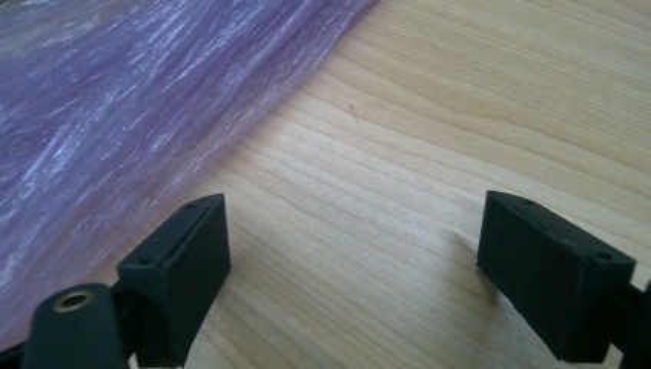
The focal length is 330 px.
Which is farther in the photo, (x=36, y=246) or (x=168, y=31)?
(x=168, y=31)

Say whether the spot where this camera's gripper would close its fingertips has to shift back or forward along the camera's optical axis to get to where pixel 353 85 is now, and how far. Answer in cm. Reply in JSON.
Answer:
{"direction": "forward", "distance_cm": 2.8}

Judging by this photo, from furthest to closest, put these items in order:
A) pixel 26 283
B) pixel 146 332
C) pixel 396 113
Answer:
pixel 396 113
pixel 26 283
pixel 146 332

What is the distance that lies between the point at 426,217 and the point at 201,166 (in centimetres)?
8.1

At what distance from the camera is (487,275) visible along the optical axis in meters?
0.100

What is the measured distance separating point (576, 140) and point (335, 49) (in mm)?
104

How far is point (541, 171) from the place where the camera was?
0.392ft

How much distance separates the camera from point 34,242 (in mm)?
104

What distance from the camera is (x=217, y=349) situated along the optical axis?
91mm

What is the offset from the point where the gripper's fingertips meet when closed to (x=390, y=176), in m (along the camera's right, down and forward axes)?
(0.015, -0.010, 0.006)

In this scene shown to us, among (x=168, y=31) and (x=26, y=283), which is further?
(x=168, y=31)

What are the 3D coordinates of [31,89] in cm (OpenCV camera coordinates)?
(-10.6, -3.4, 11.9)

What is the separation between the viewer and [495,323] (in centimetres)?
9.4

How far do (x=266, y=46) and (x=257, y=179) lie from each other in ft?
0.215

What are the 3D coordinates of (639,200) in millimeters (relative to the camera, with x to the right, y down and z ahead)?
(108, 6, 114)

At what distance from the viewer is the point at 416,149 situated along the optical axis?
0.124 meters

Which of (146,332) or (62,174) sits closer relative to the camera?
(146,332)

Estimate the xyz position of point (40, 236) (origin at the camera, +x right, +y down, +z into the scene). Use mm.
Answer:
(-90, 16, 105)

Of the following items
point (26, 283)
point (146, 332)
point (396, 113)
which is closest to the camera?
point (146, 332)

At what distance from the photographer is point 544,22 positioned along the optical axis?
0.162m

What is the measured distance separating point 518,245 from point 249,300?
0.072 m

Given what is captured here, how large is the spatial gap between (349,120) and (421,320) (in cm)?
7.5

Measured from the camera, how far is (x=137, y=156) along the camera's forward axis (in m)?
0.120

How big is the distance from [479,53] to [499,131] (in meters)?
0.045

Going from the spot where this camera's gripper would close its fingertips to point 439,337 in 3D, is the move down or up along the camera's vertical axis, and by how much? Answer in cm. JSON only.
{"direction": "down", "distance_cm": 3.6}

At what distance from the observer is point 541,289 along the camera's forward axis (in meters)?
0.067

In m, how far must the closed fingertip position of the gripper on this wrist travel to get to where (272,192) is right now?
0.027
